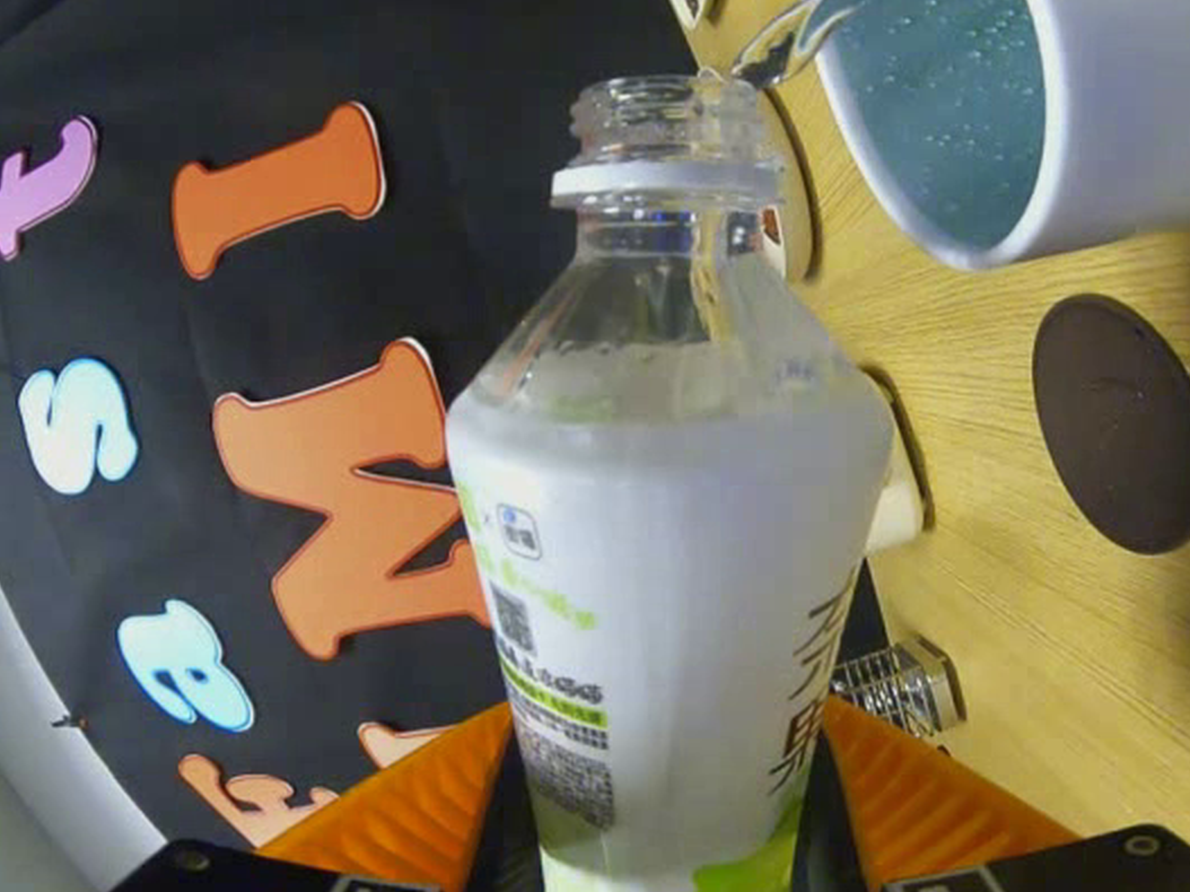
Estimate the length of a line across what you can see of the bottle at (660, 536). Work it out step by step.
Actual span ≈ 5.2 cm
Endpoints: (482, 574), (880, 491)
Span in the image = √((880 - 482)² + (574 - 491)²) = 407 px
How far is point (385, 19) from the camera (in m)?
0.70
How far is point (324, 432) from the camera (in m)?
0.70
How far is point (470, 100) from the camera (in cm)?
70.0
